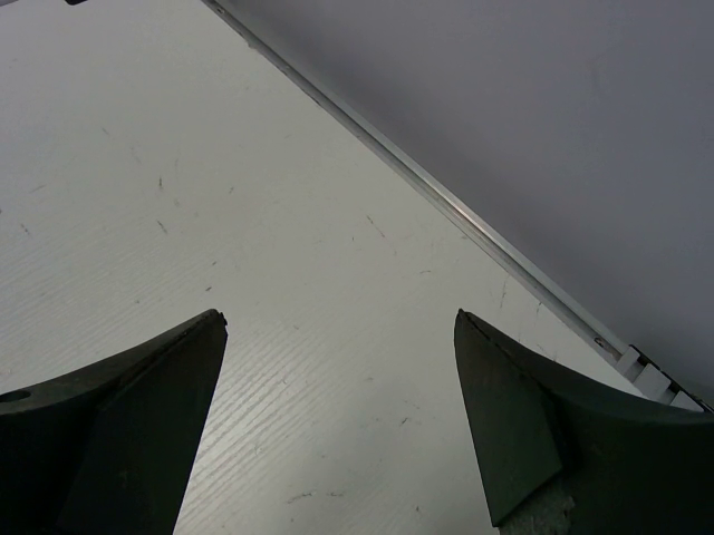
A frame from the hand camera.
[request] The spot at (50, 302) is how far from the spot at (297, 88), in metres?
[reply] 0.287
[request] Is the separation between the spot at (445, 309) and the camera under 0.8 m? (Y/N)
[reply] Y
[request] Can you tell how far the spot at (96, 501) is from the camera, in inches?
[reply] 3.0
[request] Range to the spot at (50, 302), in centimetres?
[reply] 31.7
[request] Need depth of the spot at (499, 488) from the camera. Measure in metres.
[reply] 0.104
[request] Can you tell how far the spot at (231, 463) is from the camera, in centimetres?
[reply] 28.2
